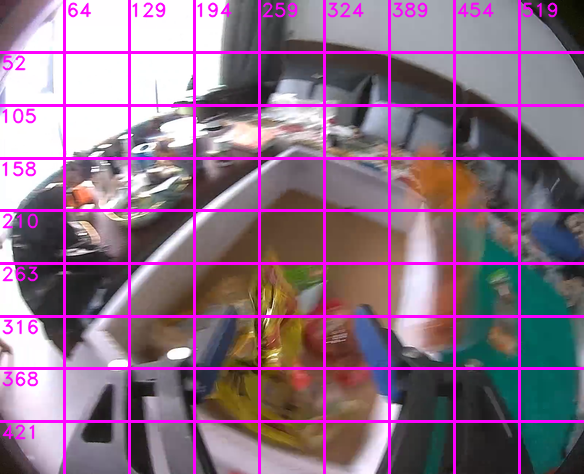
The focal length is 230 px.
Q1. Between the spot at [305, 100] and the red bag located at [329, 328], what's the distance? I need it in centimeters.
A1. 133.4 cm

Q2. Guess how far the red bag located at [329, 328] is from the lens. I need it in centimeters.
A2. 26.7 cm

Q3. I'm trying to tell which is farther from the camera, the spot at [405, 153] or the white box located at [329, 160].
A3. The spot at [405, 153]

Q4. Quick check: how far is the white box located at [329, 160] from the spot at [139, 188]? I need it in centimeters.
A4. 45.5 cm

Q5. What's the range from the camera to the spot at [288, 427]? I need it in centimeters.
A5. 17.9 cm

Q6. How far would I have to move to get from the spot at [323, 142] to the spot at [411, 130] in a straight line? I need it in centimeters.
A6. 54.9 cm

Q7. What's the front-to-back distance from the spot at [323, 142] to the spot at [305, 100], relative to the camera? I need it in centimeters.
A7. 17.7 cm

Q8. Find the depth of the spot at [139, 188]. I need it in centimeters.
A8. 45.1 cm

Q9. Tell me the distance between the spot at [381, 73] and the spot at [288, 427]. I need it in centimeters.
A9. 162.5 cm

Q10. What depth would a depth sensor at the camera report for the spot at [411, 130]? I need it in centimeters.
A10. 101.1 cm

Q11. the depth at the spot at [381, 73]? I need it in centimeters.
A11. 100.5 cm

